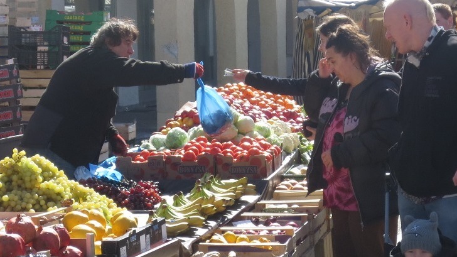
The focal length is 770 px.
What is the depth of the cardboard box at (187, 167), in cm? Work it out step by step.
Endpoints: (165, 168), (214, 166)
Actual size: about 38.0 cm
Size in the image = sqrt((214 - 165)^2 + (168 - 166)^2) = 49 px
Distance from the camera = focal length * actual size / size in the image = 770 * 38.0 / 49 = 597.1 cm
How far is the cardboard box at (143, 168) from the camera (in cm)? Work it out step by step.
Endpoints: (117, 168), (164, 167)
Actual size: about 36.0 cm
Size in the image = sqrt((164 - 117)^2 + (168 - 167)^2) = 47 px
Distance from the camera = focal length * actual size / size in the image = 770 * 36.0 / 47 = 589.8 cm
